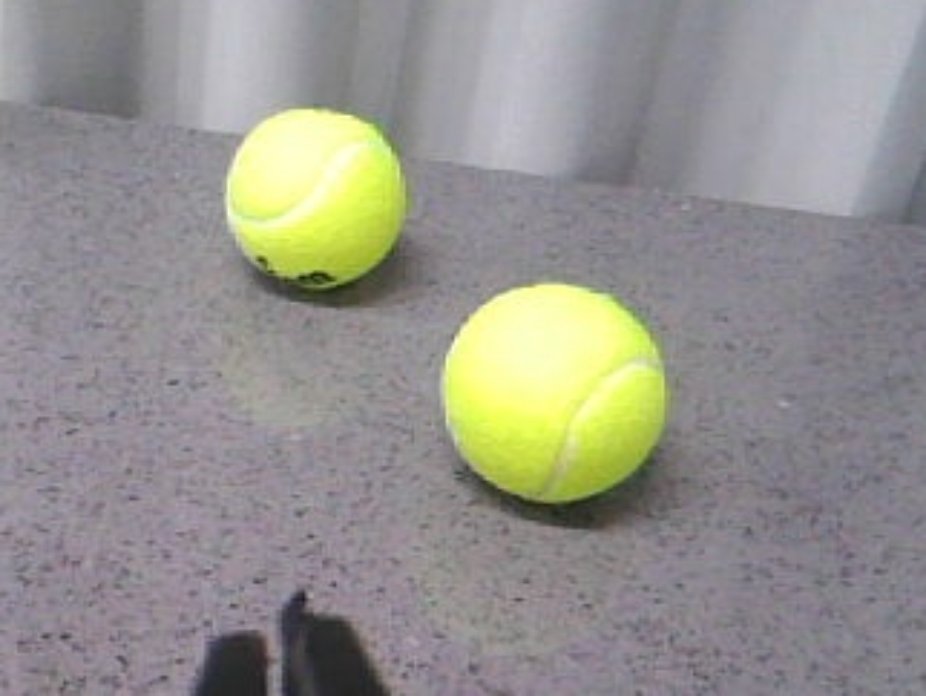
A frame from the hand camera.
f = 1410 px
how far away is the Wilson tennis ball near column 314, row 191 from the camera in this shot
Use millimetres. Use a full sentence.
From where the picture was taken, the Wilson tennis ball near column 314, row 191 is about 503 mm away.
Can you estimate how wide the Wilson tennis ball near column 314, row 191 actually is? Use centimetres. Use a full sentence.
The Wilson tennis ball near column 314, row 191 is approximately 6.7 cm in width.
